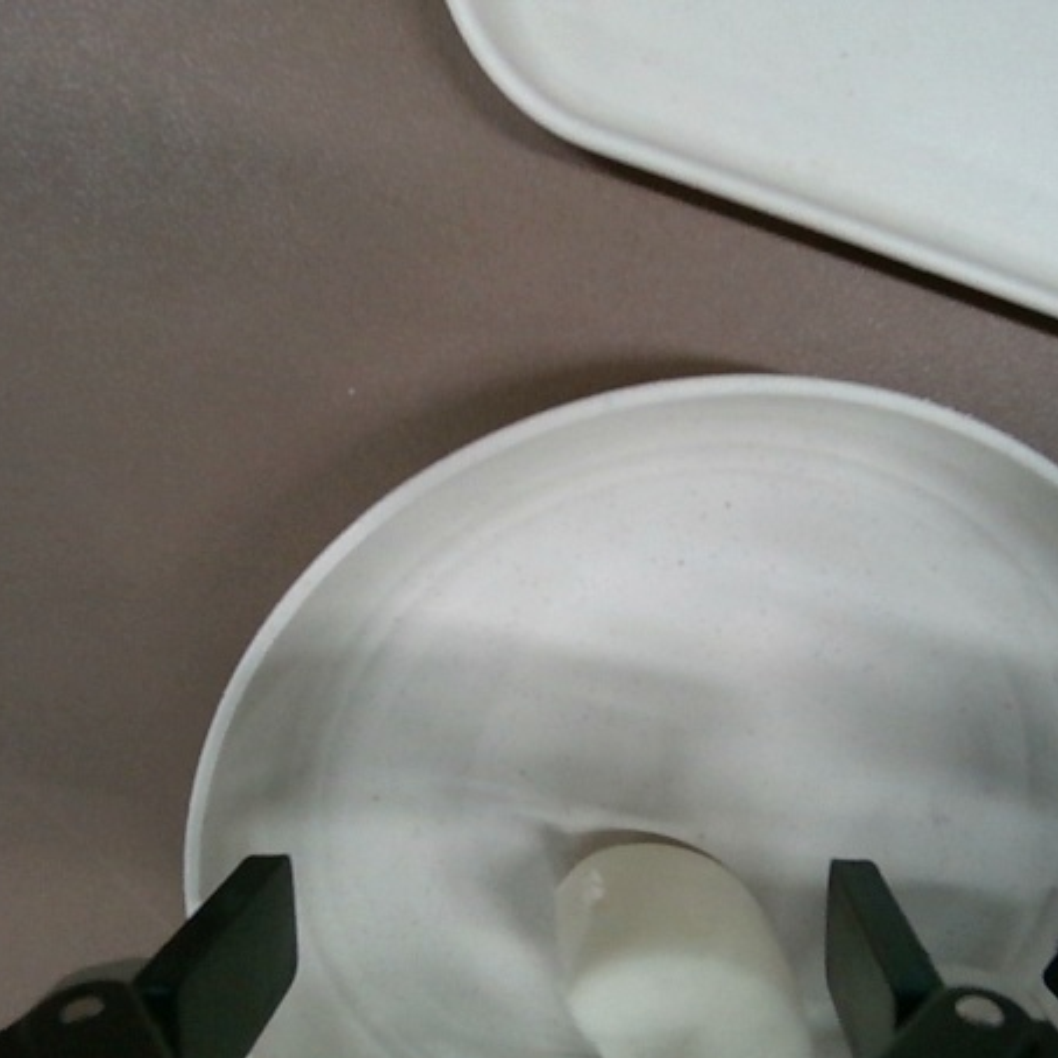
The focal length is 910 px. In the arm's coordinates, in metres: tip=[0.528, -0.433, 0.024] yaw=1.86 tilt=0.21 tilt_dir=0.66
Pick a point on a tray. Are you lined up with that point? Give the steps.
Tray: pixel (963, 138)
Spot straight below the gripper: (557, 824)
Error right in the image ≈ 0.074 m
Error up in the image ≈ 0.132 m
Image right, in the arm's axes = (cos(yaw), sin(yaw)) = (cos(1.86), sin(1.86)) = (-0.285, 0.958)
Image up, in the arm's axes = (-sin(yaw), cos(yaw)) = (-0.958, -0.285)
Move = error right × image right + error up × image up = 0.074 × (-0.285, 0.958) + 0.132 × (-0.958, -0.285) = (-0.148, 0.033) m
Target = tip + move = (0.528, -0.433) + (-0.148, 0.033) = (0.380, -0.400) m
Length of the move = √((-0.148)² + 0.033²) = 0.152 m
Lined up (within 0.02 m)? 0.152 ≥ 0.02, so no
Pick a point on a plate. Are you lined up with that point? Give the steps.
Plate: pixel (982, 608)
Spot straight below the gripper: (557, 824)
Error right in the image ≈ 0.087 m
Error up in the image ≈ 0.046 m
Image right, in the arm's axes = (cos(yaw), sin(yaw)) = (cos(1.86), sin(1.86)) = (-0.285, 0.958)
Image up, in the arm's axes = (-sin(yaw), cos(yaw)) = (-0.958, -0.285)
Move = error right × image right + error up × image up = 0.087 × (-0.285, 0.958) + 0.046 × (-0.958, -0.285) = (-0.069, 0.070) m
Target = tip + move = (0.528, -0.433) + (-0.069, 0.070) = (0.459, -0.363) m
Length of the move = √((-0.069)² + 0.070²) = 0.098 m
Lined up (within 0.02 m)? 0.098 ≥ 0.02, so no
